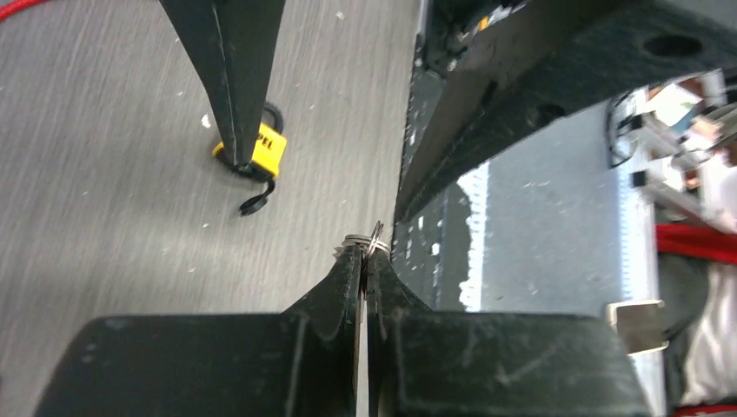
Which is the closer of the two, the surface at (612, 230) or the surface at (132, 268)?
surface at (132, 268)
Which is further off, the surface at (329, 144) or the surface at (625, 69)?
surface at (329, 144)
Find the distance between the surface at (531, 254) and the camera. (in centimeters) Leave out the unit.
49.1
